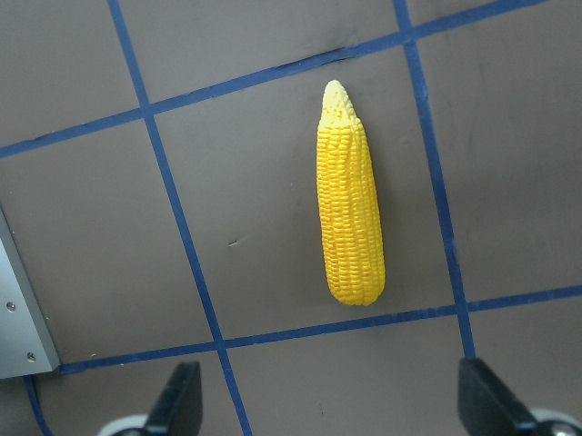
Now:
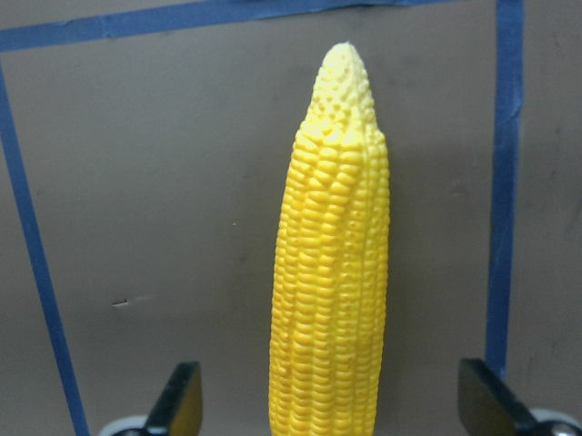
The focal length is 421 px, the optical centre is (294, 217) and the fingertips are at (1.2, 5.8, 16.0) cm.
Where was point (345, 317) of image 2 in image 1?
[357, 210]
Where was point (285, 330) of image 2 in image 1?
[328, 224]
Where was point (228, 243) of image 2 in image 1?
[289, 196]
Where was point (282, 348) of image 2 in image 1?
[328, 234]
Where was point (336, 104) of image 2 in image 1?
[334, 108]
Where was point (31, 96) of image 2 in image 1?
[173, 134]
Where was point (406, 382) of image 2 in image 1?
[401, 257]
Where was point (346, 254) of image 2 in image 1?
[352, 178]
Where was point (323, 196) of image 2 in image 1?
[335, 152]
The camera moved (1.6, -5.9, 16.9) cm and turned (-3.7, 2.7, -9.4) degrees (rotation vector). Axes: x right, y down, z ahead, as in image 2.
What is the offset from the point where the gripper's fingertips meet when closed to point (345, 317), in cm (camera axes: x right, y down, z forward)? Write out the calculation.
In image 1: (357, 210)
Lens distortion: small
Without the rotation = (357, 210) rotated by (3.7, -2.7, 9.4) degrees = (340, 192)
Parallax in y = 192 − 317 = -125 px
Pixels from centre = 192 − 217 = -25 px
Depth = (focal length × move down − pixels from centre × move ahead) ÷ parallax = (421 × (-5.9) − (-25) × 16.9) ÷ (-125) = (-2483.9 − (-422.5)) ÷ (-125) = -2061.4 ÷ (-125) = 16.5 cm
Right of the camera = (x − centre x) × depth ÷ focal length = (345 − 294) × 16.5 ÷ 421 = 2.0 cm
Down from the camera = (y − centre y) × depth ÷ focal length = (317 − 217) × 16.5 ÷ 421 = 3.9 cm
Offset = (right, down, depth) − fingertips = (2.0, 3.9, 16.5) − (1.2, 5.8, 16.0) = (0.8, -1.9, 0.5) cm
Between the fingers? no
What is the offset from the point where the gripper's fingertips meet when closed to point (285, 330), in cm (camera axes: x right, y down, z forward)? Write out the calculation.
In image 1: (328, 224)
Lens distortion: small
Without the rotation = (328, 224) rotated by (3.7, -2.7, 9.4) degrees = (309, 201)
Parallax in y = 201 − 330 = -129 px
Pixels from centre = 201 − 217 = -16 px
Depth = (focal length × move down − pixels from centre × move ahead) ÷ parallax = (421 × (-5.9) − (-16) × 16.9) ÷ (-129) = (-2483.9 − (-270.4)) ÷ (-129) = -2213.5 ÷ (-129) = 17.2 cm
Right of the camera = (x − centre x) × depth ÷ focal length = (285 − 294) × 17.2 ÷ 421 = -0.4 cm
Down from the camera = (y − centre y) × depth ÷ focal length = (330 − 217) × 17.2 ÷ 421 = 4.6 cm
Offset = (right, down, depth) − fingertips = (-0.4, 4.6, 17.2) − (1.2, 5.8, 16.0) = (-1.6, -1.2, 1.2) cm
Between the fingers? maybe
